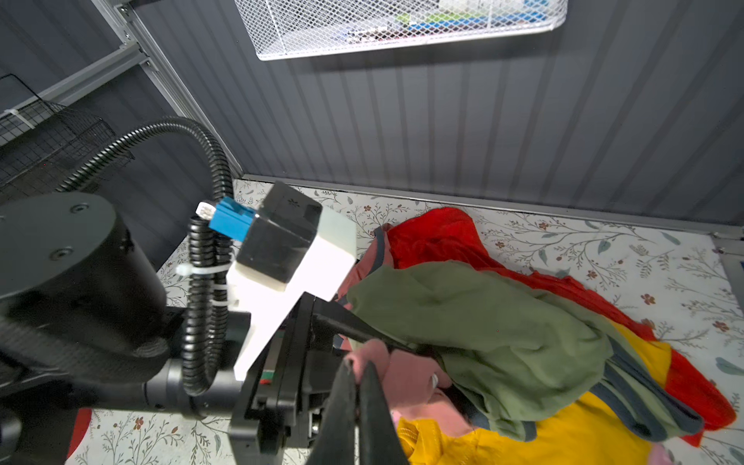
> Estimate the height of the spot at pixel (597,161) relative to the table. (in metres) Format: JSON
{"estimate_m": 0.096}
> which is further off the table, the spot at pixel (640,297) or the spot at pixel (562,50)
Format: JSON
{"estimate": "spot at pixel (562,50)"}
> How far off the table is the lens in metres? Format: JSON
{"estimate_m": 0.466}
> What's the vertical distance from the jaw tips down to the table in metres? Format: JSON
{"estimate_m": 0.365}
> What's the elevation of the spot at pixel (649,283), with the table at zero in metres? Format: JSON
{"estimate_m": 0.000}
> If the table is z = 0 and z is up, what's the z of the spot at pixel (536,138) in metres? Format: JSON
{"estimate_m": 0.138}
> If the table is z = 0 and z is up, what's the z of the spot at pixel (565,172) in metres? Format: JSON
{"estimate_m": 0.067}
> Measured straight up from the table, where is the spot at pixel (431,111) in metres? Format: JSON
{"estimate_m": 0.188}
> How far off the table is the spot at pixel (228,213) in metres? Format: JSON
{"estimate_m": 0.404}
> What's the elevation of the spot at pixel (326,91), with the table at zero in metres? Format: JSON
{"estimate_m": 0.236}
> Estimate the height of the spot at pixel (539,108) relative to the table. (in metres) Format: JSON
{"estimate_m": 0.190}
